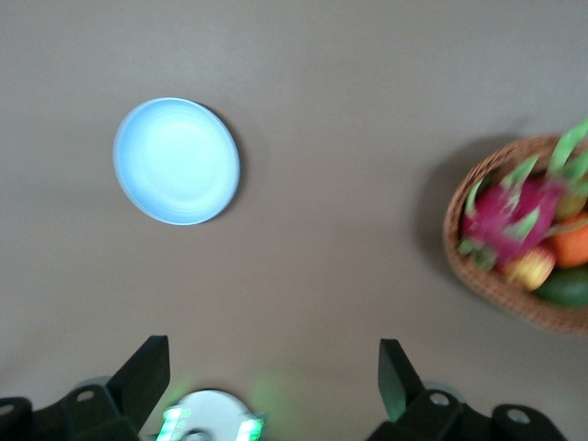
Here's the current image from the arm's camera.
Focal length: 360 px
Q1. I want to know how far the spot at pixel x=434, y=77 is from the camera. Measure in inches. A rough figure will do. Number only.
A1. 20

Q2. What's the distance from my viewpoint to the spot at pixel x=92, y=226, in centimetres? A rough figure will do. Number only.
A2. 63

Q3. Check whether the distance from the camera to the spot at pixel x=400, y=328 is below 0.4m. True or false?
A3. false

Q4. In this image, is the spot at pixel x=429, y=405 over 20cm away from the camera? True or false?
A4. false

